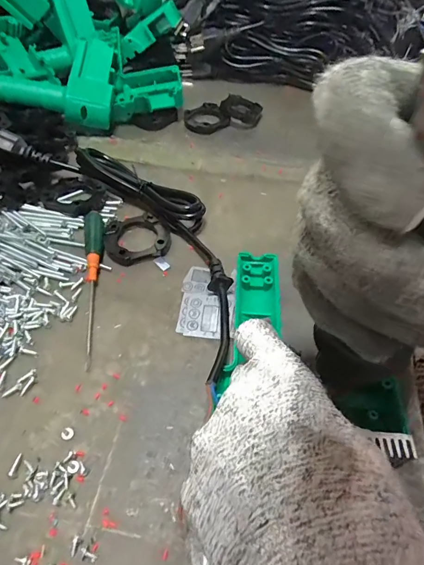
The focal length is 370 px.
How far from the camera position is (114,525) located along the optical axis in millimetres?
207

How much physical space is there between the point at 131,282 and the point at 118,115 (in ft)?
0.826

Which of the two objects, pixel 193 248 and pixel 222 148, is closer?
pixel 193 248

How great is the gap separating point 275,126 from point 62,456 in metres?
0.438

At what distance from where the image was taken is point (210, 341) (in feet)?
0.922

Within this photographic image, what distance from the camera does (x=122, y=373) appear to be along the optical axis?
0.264 metres

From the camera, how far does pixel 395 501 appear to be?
0.119m

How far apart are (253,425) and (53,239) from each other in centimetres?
27.0

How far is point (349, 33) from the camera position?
507 millimetres

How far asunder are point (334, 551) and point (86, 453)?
17.3cm

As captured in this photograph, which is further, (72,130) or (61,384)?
(72,130)

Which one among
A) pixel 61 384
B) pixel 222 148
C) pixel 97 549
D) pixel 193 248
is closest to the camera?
pixel 97 549

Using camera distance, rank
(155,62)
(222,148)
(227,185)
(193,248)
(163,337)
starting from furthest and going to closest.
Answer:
(155,62) > (222,148) > (227,185) > (193,248) > (163,337)

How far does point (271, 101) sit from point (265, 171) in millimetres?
173

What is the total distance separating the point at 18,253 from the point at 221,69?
16.24 inches

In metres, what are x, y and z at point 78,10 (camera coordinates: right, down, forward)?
(-0.175, -0.357, 0.482)

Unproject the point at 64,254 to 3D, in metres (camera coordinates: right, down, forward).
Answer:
(-0.131, -0.025, 0.325)

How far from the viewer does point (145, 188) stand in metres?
0.351

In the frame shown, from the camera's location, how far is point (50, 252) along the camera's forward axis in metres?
0.323

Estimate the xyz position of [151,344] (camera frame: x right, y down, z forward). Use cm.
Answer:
(-4.6, 4.7, 27.9)

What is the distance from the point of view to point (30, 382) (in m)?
0.254

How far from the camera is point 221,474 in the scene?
0.134m

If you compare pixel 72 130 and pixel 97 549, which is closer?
pixel 97 549
